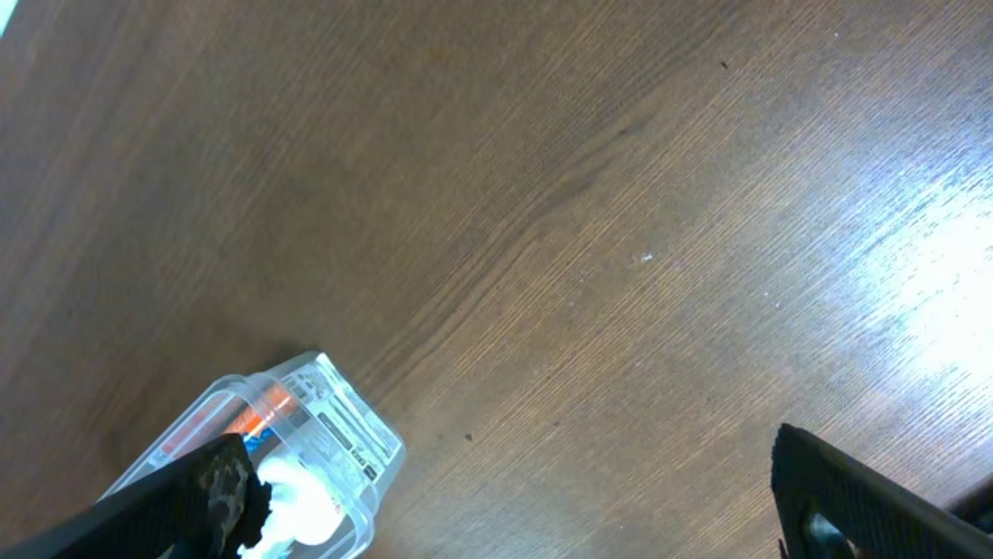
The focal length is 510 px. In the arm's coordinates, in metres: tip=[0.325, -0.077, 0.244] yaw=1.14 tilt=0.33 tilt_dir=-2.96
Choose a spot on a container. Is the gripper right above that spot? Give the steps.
Container: pixel (326, 451)
Spot straight below the gripper: (566, 270)
Offset right in the image ≈ -0.142 m
Offset up in the image ≈ -0.109 m
Image right, in the arm's axes = (cos(yaw), sin(yaw)) = (cos(1.14), sin(1.14)) = (0.418, 0.909)
Image up, in the arm's axes = (-sin(yaw), cos(yaw)) = (-0.909, 0.418)
Move = offset right · image right + offset up · image up = -0.142 · (0.418, 0.909) + (-0.109) · (-0.909, 0.418) = (0.040, -0.175) m
New position = tip + move = (0.325, -0.077) + (0.040, -0.175) = (0.365, -0.252) m
Length of the move = √(0.040² + (-0.175)²) = 0.180 m
Lined up (within 0.02 m)? 0.180 ≥ 0.02, so no
